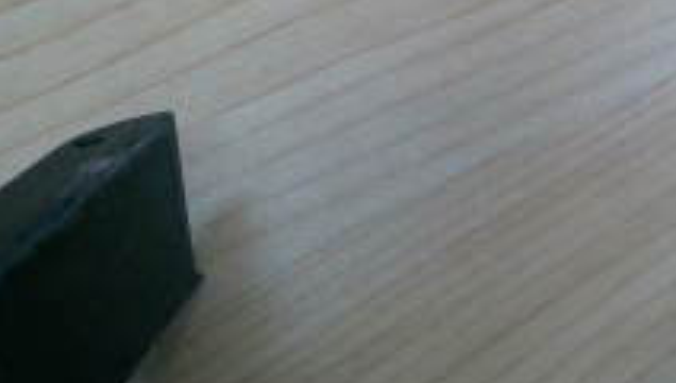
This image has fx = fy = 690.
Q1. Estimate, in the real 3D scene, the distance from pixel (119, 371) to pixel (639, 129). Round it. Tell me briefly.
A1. The distance from pixel (119, 371) to pixel (639, 129) is 8 cm.

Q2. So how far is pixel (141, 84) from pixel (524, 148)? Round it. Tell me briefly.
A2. The 3D distance between pixel (141, 84) and pixel (524, 148) comes to 6 cm.

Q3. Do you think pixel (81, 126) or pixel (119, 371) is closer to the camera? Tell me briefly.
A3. Comparing pixel (81, 126) with pixel (119, 371), the nearer to the camera is pixel (119, 371).

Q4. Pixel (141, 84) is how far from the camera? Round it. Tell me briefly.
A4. The estimated depth of pixel (141, 84) from the camera is 11 cm.

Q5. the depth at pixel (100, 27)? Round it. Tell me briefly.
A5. The camera is separated from pixel (100, 27) by 12 cm.

